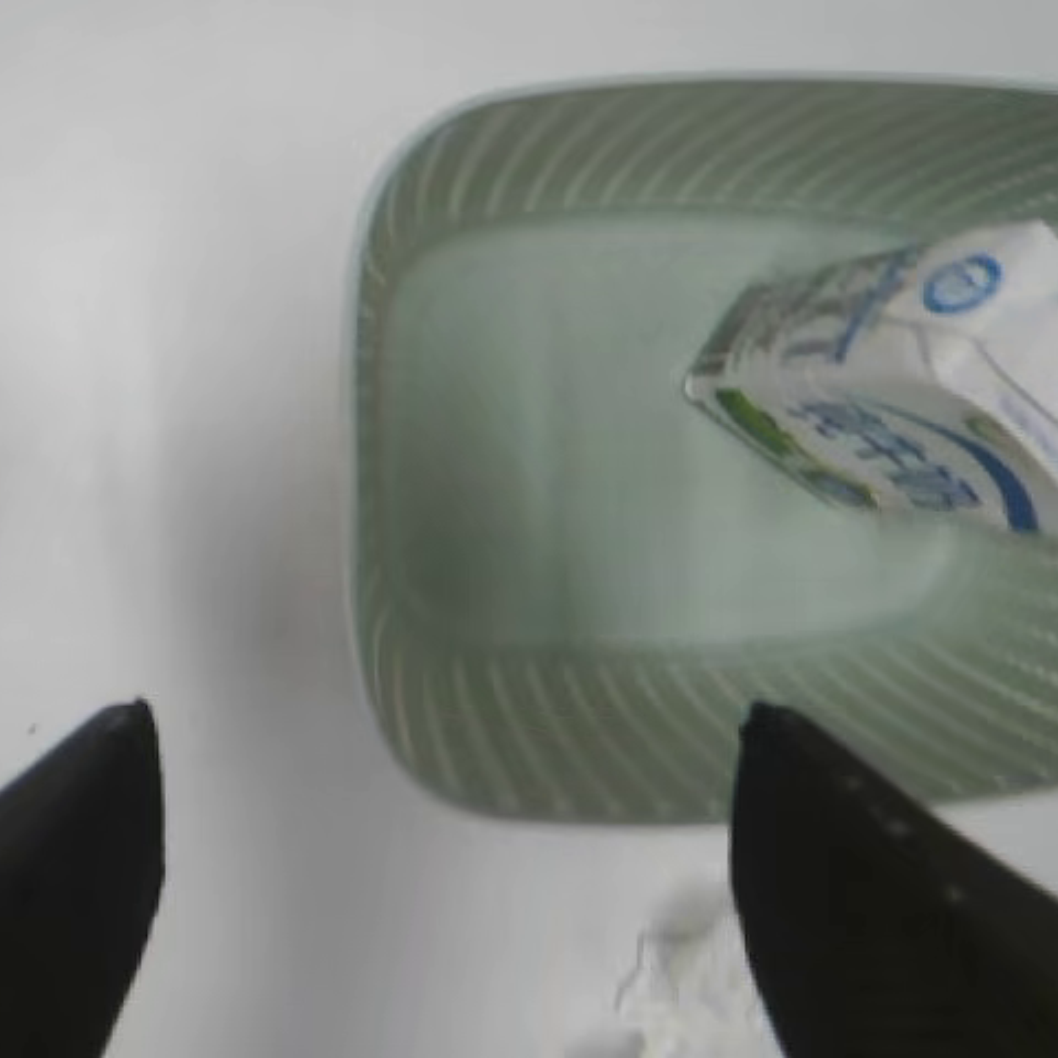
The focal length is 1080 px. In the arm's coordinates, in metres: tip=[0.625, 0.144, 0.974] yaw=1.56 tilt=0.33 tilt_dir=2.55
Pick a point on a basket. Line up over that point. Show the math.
Basket: at (446, 761)
Where the gripper would land: (304, 537)
Gap right in the picture ~ 0.031 m
Gap up in the picture ~ -0.048 m
Picture right, in the arm's axes = (cos(yaw), sin(yaw)) = (cos(1.56), sin(1.56)) = (0.011, 1.000)
Picture up, in the arm's axes = (-sin(yaw), cos(yaw)) = (-1.000, 0.011)
Move = gap right * picture right + gap up * picture up = 0.031 * (0.011, 1.000) + (-0.048) * (-1.000, 0.011) = (0.048, 0.030) m
Target = tip + move = (0.625, 0.144) + (0.048, 0.030) = (0.673, 0.174) m
Distance to move = sqrt(0.048**2 + 0.030**2) = 0.057 m
Already lined up (within 0.02 m)? 0.057 >= 0.02, so no
